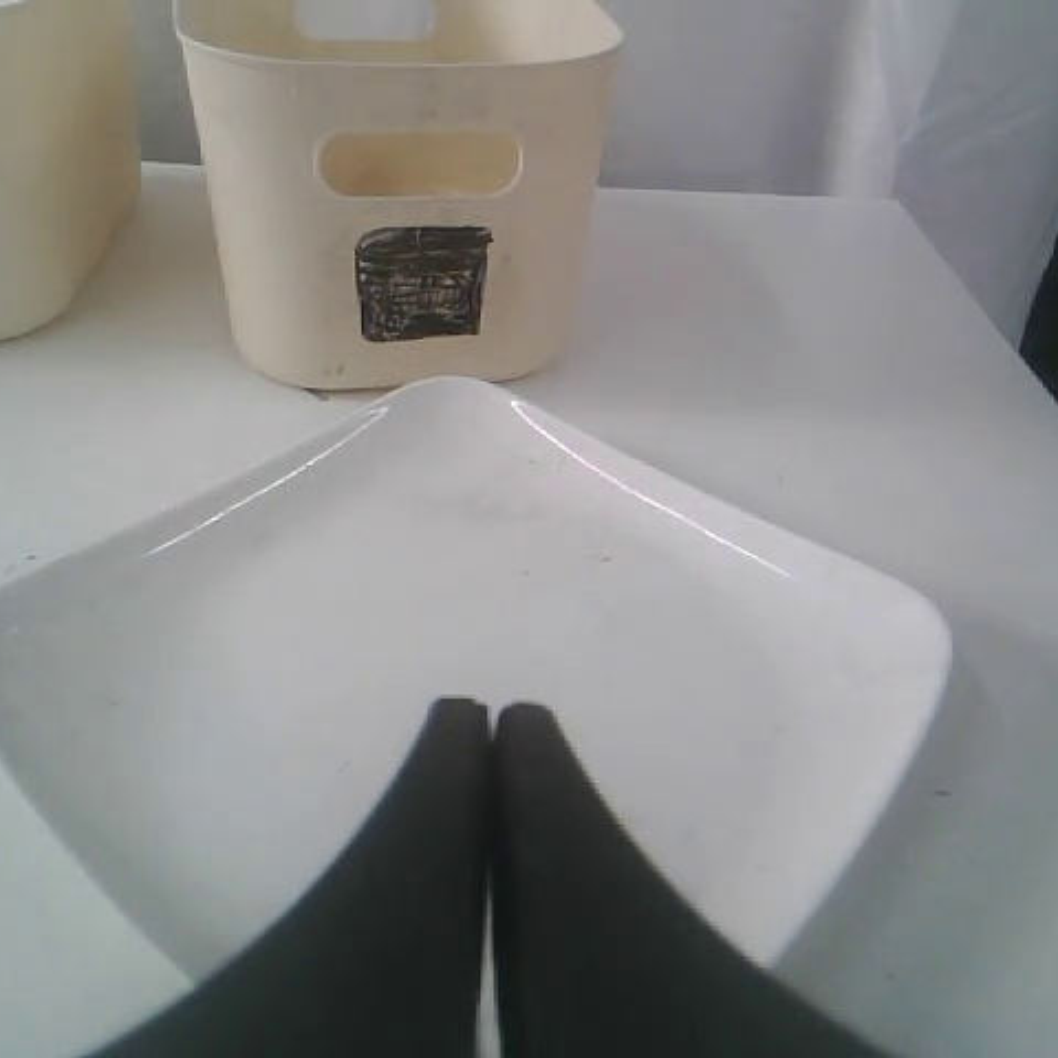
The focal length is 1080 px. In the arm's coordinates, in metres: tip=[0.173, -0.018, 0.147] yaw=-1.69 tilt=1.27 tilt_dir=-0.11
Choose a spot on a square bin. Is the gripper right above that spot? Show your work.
Square bin: at (395, 175)
Where the gripper would land: below the image
Gap right in the image: about -0.044 m
Gap up in the image: about 0.419 m
Image right, in the arm's axes = (cos(yaw), sin(yaw)) = (cos(-1.69), sin(-1.69)) = (-0.119, -0.993)
Image up, in the arm's axes = (-sin(yaw), cos(yaw)) = (0.993, -0.119)
Move = gap right * image right + gap up * image up = -0.044 * (-0.119, -0.993) + 0.419 * (0.993, -0.119) = (0.421, -0.006) m
Target = tip + move = (0.173, -0.018) + (0.421, -0.006) = (0.594, -0.024) m
Distance to move = sqrt(0.421^2 + (-0.006)^2) = 0.421 m
Lined up (within 0.02 m)? 0.421 >= 0.02, so no
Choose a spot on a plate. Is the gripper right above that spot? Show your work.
Plate: at (450, 596)
Where the gripper would land: below the image
Gap right in the image: about -0.012 m
Gap up in the image: about 0.207 m
Image right, in the arm's axes = (cos(yaw), sin(yaw)) = (cos(-1.69), sin(-1.69)) = (-0.119, -0.993)
Image up, in the arm's axes = (-sin(yaw), cos(yaw)) = (0.993, -0.119)
Move = gap right * image right + gap up * image up = -0.012 * (-0.119, -0.993) + 0.207 * (0.993, -0.119) = (0.207, -0.013) m
Target = tip + move = (0.173, -0.018) + (0.207, -0.013) = (0.380, -0.031) m
Distance to move = sqrt(0.207^2 + (-0.013)^2) = 0.207 m
Lined up (within 0.02 m)? 0.207 >= 0.02, so no
